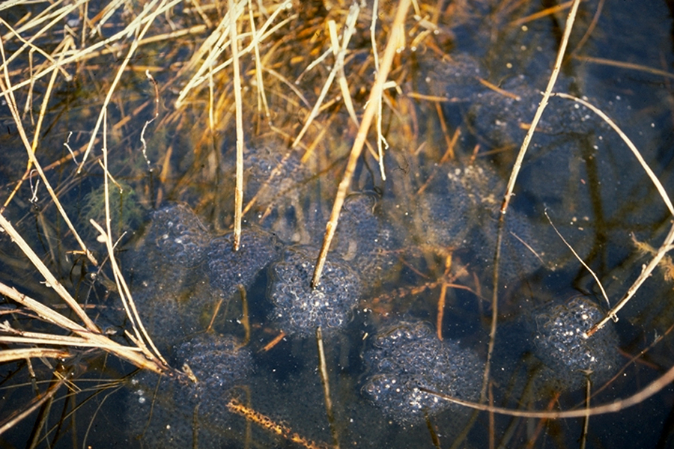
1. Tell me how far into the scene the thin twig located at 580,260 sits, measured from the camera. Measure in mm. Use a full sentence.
The range from the camera to the thin twig located at 580,260 is 592 mm.
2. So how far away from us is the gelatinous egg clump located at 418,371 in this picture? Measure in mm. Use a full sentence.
Measured from the camera, the gelatinous egg clump located at 418,371 is 605 mm away.
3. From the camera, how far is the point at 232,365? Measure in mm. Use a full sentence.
The camera's distance to the point at 232,365 comes out to 598 mm.
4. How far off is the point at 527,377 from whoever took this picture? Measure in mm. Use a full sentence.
The point at 527,377 sits 600 mm from the camera.
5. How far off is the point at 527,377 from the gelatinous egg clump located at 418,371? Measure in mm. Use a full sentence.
The distance separating the gelatinous egg clump located at 418,371 and the point at 527,377 is roughly 99 mm.
